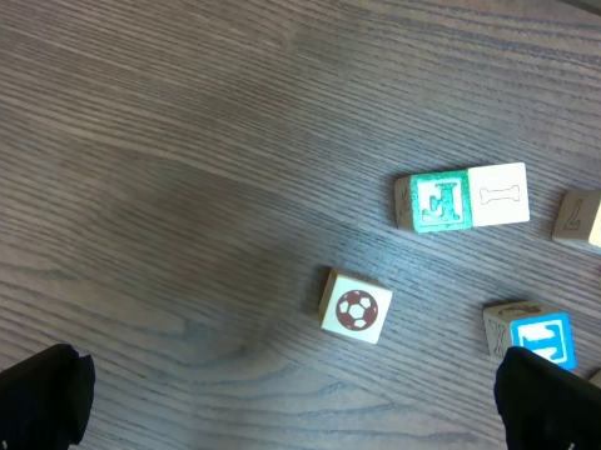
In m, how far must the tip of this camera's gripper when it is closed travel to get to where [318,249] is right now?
0.149

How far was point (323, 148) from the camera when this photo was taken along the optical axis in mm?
241

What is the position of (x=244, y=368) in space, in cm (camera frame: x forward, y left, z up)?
(24.1, 3.4, -8.6)

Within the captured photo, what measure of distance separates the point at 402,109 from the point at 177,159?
13.6 cm

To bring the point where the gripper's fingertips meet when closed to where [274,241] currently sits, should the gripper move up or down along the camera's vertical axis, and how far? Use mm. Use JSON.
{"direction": "up", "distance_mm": 24}

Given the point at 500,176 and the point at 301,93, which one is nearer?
the point at 500,176

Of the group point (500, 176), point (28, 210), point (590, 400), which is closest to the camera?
point (590, 400)

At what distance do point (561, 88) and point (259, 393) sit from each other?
0.255m

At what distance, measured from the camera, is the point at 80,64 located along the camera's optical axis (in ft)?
0.769

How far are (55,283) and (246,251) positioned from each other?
0.116 m

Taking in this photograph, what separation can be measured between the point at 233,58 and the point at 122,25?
0.228 ft

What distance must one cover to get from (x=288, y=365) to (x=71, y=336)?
0.132 m

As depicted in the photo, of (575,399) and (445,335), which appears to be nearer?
(575,399)

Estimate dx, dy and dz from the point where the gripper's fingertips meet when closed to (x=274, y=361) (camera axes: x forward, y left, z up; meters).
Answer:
(0.147, 0.009, -0.048)

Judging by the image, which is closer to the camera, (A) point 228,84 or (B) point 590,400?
(B) point 590,400

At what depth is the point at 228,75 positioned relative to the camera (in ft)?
0.782

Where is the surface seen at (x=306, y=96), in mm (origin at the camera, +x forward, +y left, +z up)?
(240, -3, 76)

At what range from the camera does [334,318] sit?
212mm

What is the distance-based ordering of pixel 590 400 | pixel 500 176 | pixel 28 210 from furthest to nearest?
1. pixel 28 210
2. pixel 500 176
3. pixel 590 400

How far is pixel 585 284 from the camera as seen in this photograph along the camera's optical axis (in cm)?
24.9

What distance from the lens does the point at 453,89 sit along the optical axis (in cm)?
24.4

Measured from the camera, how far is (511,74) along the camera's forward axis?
9.65 inches

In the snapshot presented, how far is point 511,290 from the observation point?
0.247 metres

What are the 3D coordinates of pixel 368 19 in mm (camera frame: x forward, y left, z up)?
(241, -40, 121)

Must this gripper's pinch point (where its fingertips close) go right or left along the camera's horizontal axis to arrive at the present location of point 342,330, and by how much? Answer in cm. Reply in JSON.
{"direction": "right", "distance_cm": 2.8}

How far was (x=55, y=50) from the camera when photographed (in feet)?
0.766

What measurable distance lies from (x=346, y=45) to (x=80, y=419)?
8.89 inches
